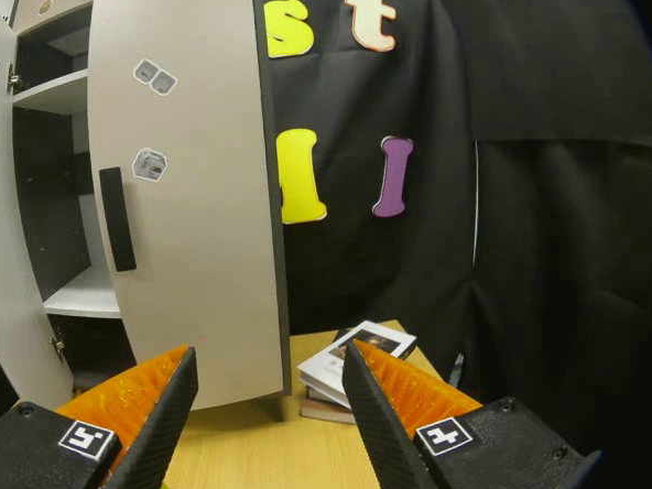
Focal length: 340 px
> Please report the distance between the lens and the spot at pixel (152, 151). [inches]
About 15.3in.
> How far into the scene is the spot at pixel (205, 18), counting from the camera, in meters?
Roughly 0.345m.
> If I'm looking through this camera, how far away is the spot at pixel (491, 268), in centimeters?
Maybe 119.3cm.
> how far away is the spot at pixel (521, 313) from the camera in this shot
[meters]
Close to 1.042m.
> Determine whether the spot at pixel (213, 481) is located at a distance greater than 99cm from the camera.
Nope.
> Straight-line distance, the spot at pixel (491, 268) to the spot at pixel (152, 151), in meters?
Best guess: 1.233m.
